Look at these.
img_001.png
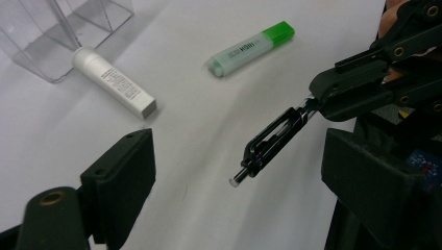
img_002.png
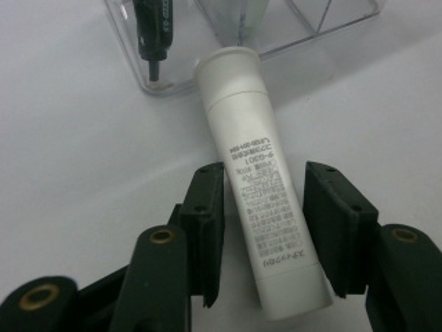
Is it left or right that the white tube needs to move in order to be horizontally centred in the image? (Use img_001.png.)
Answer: right
